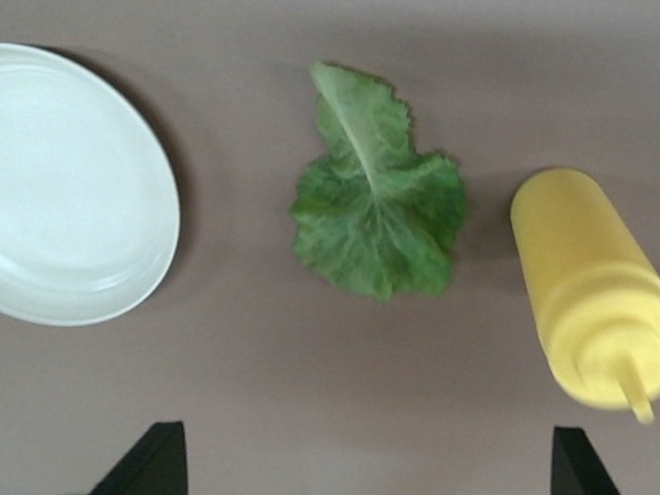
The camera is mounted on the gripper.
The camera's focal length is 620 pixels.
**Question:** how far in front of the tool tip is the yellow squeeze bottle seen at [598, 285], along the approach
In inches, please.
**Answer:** 4.3 inches ahead.

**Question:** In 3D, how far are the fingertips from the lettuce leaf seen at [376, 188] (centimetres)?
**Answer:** 25.4 centimetres in a straight line.

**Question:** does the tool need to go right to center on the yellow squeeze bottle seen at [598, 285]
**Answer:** Yes.

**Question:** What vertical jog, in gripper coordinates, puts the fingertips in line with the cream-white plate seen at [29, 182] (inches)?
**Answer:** Move 2.0 inches up.

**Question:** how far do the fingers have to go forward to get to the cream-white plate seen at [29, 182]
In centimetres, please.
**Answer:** Around 27.5 centimetres forward.

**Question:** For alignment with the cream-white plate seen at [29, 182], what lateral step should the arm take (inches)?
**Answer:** Maybe 10.1 inches left.

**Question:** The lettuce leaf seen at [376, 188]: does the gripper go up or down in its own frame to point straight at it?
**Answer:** It's up in the gripper's frame.

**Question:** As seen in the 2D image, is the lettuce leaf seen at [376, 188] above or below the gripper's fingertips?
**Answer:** In the 2D image, the lettuce leaf seen at [376, 188] is above the gripper's fingertips.

